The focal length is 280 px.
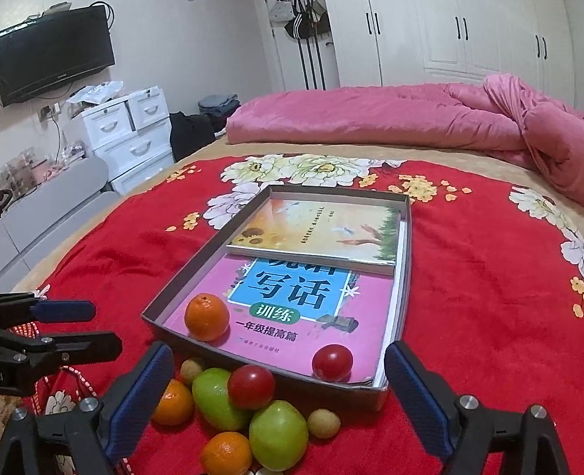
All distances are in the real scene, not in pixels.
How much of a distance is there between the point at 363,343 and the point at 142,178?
1.525 m

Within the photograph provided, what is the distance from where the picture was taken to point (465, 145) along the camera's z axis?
61.5cm

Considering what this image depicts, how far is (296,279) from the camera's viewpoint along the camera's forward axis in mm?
297

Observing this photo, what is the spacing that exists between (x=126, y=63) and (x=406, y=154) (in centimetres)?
192.6

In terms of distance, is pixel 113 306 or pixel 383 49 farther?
pixel 383 49

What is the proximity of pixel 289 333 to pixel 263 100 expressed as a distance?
2.909 feet

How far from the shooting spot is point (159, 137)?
146.2 cm

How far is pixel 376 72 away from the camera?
219.8 centimetres

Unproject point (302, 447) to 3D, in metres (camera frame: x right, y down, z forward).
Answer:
(0.008, 0.134, 0.143)

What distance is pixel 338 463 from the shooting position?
5.46 inches

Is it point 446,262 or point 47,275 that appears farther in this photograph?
point 47,275

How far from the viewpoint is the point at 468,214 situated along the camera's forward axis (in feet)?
1.131

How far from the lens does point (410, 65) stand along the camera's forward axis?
202.7 centimetres

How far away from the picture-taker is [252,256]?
0.341 meters

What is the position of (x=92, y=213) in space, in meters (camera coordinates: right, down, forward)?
(-0.929, -0.138, 1.075)

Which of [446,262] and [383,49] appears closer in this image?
[446,262]

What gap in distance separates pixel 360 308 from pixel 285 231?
0.155 m
